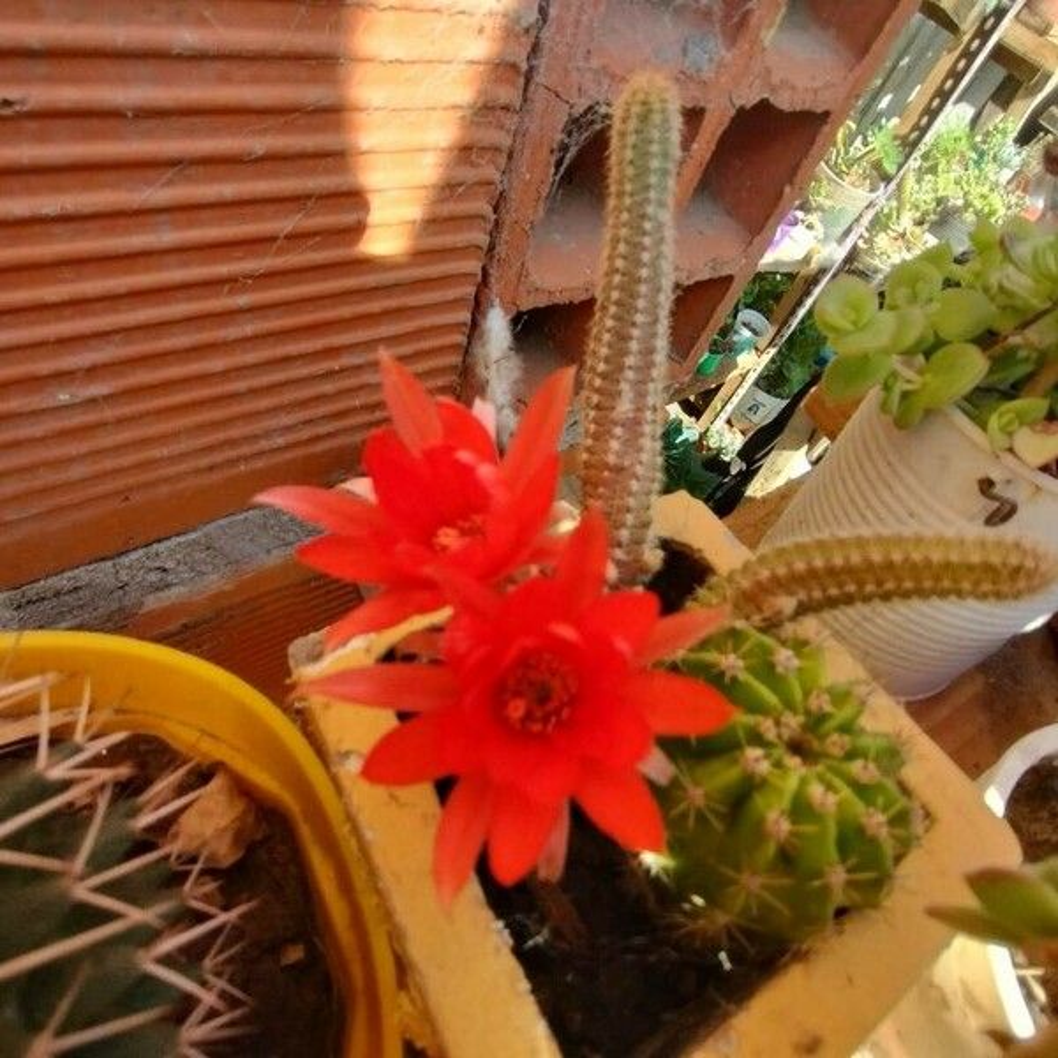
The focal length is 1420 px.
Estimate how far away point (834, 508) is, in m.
0.50
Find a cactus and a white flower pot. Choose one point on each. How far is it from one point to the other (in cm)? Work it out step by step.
Cactus: pixel (632, 325), depth ≈ 34.3 cm
White flower pot: pixel (923, 503), depth ≈ 46.3 cm
Difference in the image plane ≈ 11.1 cm
Depth difference = 46.3 − 34.3 = 12.0 cm
Total distance = √(difference in the image plane² + depth difference²) = √(11.1² + 12.0²) = 16.3 cm
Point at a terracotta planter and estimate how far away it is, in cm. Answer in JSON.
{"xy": [782, 1011], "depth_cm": 32.8}
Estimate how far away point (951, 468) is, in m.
0.46
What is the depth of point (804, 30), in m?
0.58
